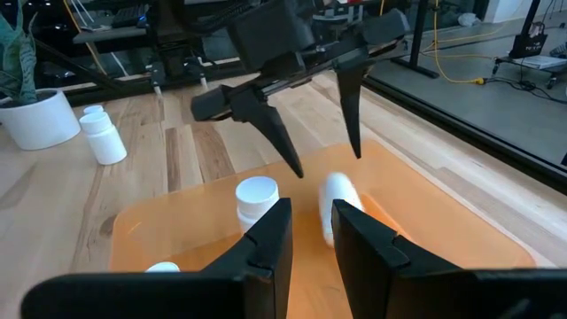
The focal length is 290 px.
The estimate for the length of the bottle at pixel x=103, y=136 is 7.4 cm.
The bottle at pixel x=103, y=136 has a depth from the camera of 39.3 cm.
